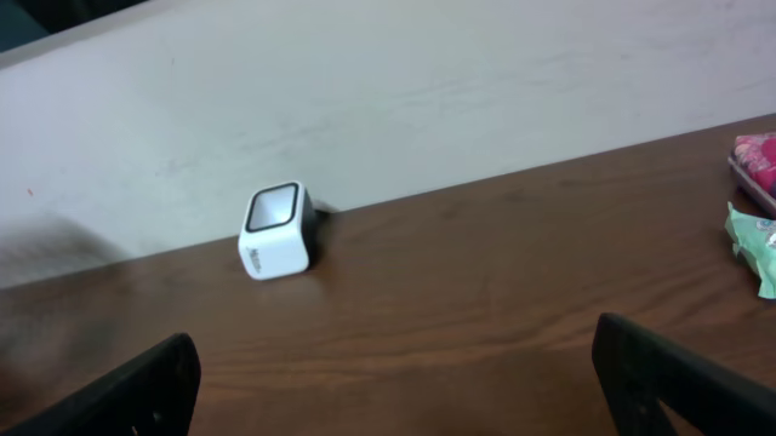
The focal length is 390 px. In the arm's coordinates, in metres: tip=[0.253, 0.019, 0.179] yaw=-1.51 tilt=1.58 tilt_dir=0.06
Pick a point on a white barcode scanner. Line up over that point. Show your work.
White barcode scanner: at (275, 242)
Spot straight below the gripper: below the picture
Offset right in the picture: about -0.175 m
Offset up in the picture: about 0.361 m
Picture right, in the arm's axes = (cos(yaw), sin(yaw)) = (cos(-1.51), sin(-1.51)) = (0.061, -0.998)
Picture up, in the arm's axes = (-sin(yaw), cos(yaw)) = (0.998, 0.061)
Move = offset right * picture right + offset up * picture up = -0.175 * (0.061, -0.998) + 0.361 * (0.998, 0.061) = (0.350, 0.197) m
New position = tip + move = (0.253, 0.019) + (0.350, 0.197) = (0.603, 0.216) m
Length of the move = sqrt(0.350^2 + 0.197^2) = 0.402 m
Lined up before the move (within 0.02 m)? 0.402 >= 0.02, so no
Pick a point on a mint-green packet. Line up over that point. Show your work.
Mint-green packet: at (749, 229)
Spot straight below the gripper: below the picture
Offset right in the picture: about 0.261 m
Offset up in the picture: about 0.208 m
Picture right, in the arm's axes = (cos(yaw), sin(yaw)) = (cos(-1.51), sin(-1.51)) = (0.061, -0.998)
Picture up, in the arm's axes = (-sin(yaw), cos(yaw)) = (0.998, 0.061)
Move = offset right * picture right + offset up * picture up = 0.261 * (0.061, -0.998) + 0.208 * (0.998, 0.061) = (0.224, -0.248) m
New position = tip + move = (0.253, 0.019) + (0.224, -0.248) = (0.477, -0.229) m
Length of the move = sqrt(0.224^2 + (-0.248)^2) = 0.334 m
Lined up before the move (within 0.02 m)? 0.334 >= 0.02, so no
